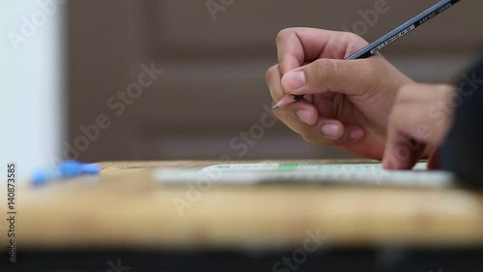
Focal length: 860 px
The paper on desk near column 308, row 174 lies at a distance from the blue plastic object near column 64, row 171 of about 17.7 cm.
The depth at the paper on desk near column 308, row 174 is 60.9 cm.
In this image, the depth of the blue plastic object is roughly 62.7 cm.
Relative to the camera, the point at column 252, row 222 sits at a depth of 47.7 cm.
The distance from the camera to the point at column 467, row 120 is 54.4 cm.
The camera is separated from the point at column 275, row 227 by 47.8 cm.
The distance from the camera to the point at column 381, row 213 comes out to 47.8 cm.
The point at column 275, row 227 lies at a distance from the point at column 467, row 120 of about 15.2 cm.
